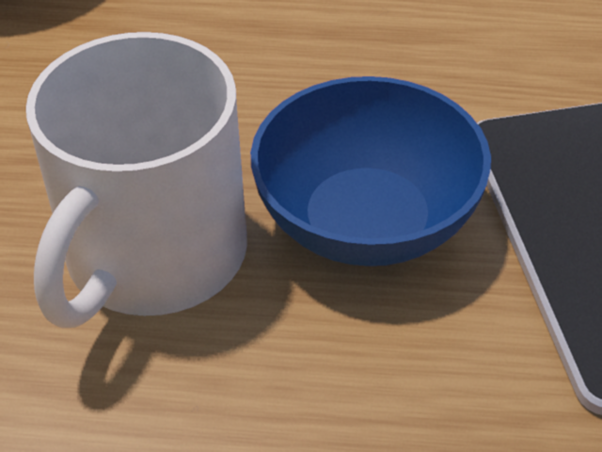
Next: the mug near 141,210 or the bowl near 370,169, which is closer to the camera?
mug
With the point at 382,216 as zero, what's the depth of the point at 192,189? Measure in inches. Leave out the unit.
-2.8
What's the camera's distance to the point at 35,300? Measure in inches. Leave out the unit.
17.6
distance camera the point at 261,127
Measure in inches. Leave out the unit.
18.1
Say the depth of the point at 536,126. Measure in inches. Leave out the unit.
19.7
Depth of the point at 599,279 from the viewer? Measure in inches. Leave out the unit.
17.3
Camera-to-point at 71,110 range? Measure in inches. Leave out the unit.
17.3
